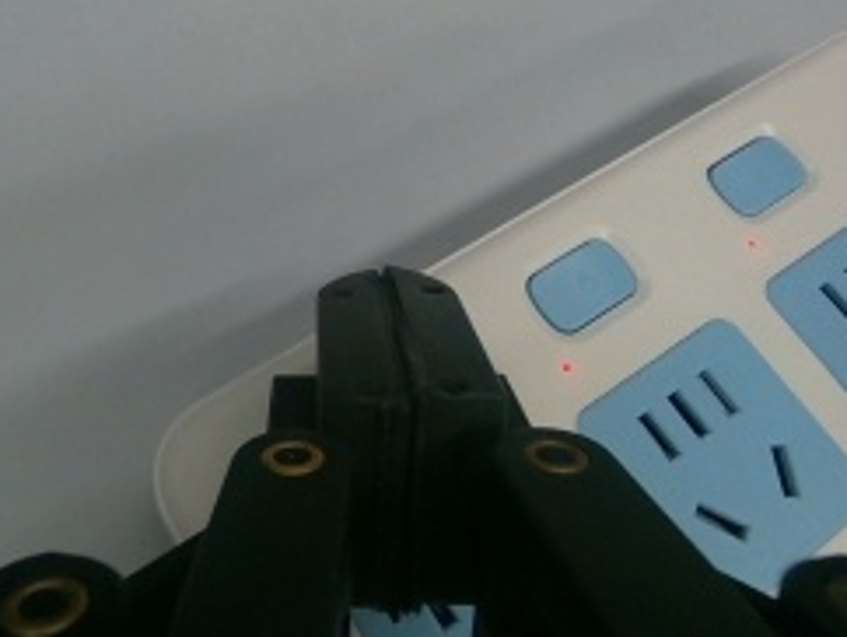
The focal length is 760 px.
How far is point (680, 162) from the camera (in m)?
0.134
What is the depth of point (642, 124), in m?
0.173
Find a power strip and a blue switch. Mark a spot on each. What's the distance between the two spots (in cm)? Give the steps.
Power strip: at (831, 218), depth ≈ 13.1 cm
Blue switch: at (586, 285), depth ≈ 12.2 cm
Difference in the image plane ≈ 4.8 cm
Depth difference = 13.1 - 12.2 = 0.9 cm
Total distance = √(difference in the image plane² + depth difference²) = √(4.8² + 0.9²) = 4.9 cm
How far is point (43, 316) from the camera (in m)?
0.146
